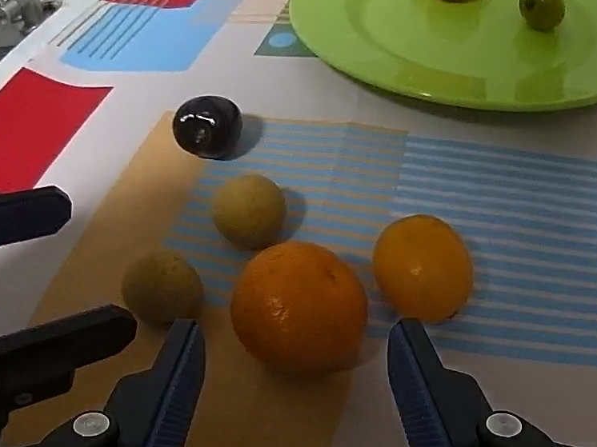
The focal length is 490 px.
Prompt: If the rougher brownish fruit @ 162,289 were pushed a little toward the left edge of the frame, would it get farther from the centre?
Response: Yes

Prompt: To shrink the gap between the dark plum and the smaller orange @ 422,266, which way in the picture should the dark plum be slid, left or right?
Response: Right

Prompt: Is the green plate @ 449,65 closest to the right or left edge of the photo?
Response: Right

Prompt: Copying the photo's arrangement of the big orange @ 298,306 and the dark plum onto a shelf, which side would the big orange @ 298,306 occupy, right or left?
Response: Right

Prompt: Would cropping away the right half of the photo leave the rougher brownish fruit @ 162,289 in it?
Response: Yes

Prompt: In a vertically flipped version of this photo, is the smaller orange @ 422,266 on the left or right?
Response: Right

